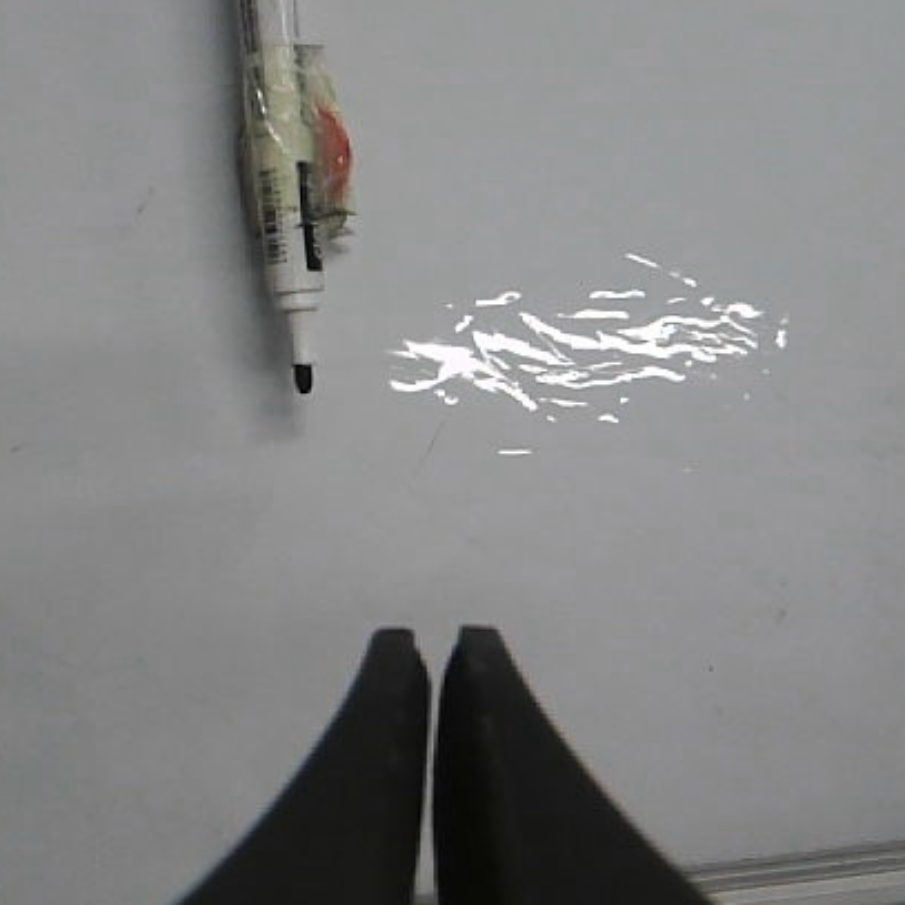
Operator: Where's the white marker near (272, 101) relative to you, gripper frame, all three ways? Roughly is fine.
Robot: Left by 4 cm; up by 4 cm; forward by 18 cm
Operator: What is the Euclidean distance from the gripper fingertips to the whiteboard near (732, 316)? Roughly is fine.
Robot: 22 cm
